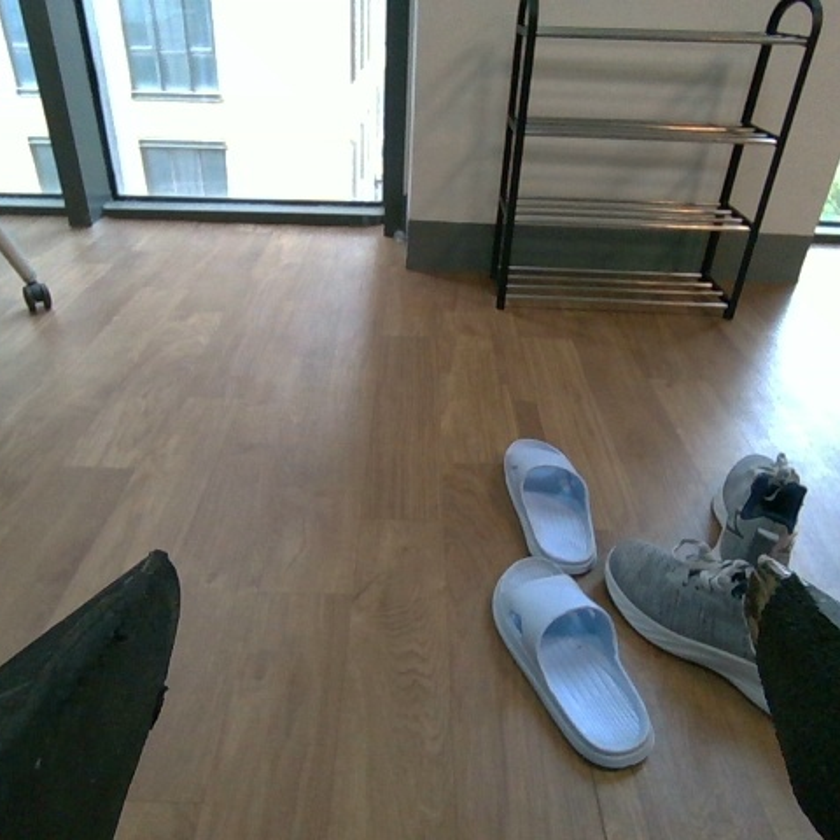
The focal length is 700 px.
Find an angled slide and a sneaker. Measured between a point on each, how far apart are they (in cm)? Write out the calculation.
Angled slide: pixel (559, 634), depth ≈ 68.6 cm
Sneaker: pixel (683, 602), depth ≈ 70.4 cm
Offset across the image ≈ 13.3 cm
Depth offset = 70.4 − 68.6 = 1.8 cm
Total distance = √(offset across the image² + depth offset²) = √(13.3² + 1.8²) = 13.4 cm
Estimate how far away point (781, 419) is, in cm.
106.9
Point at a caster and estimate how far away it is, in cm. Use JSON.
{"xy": [37, 293], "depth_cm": 145.3}
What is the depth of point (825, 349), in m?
1.275
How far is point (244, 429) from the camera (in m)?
1.043
